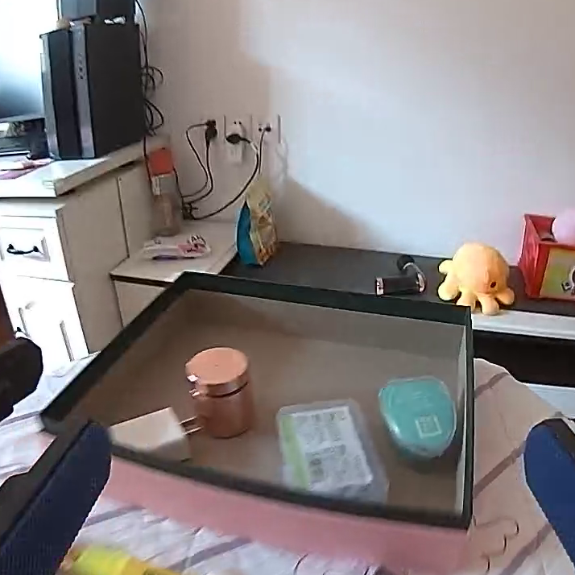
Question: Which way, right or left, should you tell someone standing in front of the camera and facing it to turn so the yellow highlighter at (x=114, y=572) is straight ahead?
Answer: right

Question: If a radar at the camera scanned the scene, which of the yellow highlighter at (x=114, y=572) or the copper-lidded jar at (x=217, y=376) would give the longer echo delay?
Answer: the copper-lidded jar

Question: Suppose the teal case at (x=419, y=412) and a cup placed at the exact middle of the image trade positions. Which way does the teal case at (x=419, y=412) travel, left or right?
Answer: left

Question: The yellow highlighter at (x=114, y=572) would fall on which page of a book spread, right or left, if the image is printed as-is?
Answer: left

